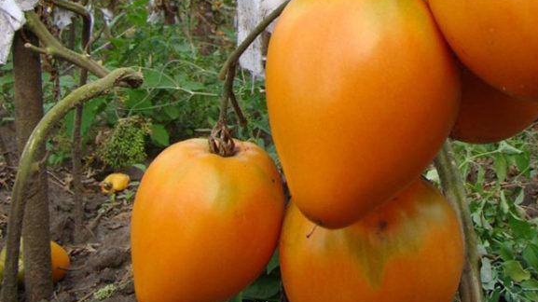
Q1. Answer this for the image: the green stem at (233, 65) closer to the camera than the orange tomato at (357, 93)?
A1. no

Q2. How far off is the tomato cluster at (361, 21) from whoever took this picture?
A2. 42.9 cm

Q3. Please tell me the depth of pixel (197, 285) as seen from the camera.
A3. 50.4 cm

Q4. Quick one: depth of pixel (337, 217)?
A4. 43.5 cm

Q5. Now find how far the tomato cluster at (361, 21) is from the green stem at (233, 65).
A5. 12.4 cm

